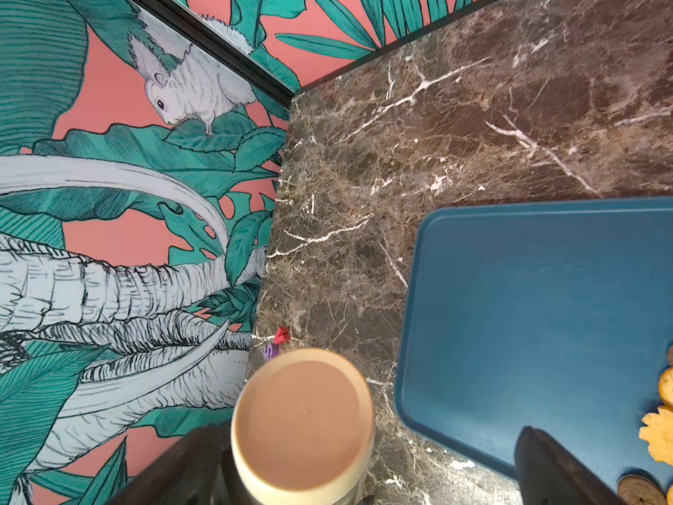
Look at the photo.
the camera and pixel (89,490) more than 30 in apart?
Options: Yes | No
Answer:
No
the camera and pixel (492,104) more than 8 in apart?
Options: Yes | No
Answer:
Yes
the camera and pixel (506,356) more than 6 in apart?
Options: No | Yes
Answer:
Yes
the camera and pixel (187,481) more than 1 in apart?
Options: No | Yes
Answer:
Yes
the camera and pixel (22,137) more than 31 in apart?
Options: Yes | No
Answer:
No
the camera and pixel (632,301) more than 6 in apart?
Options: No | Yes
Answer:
Yes
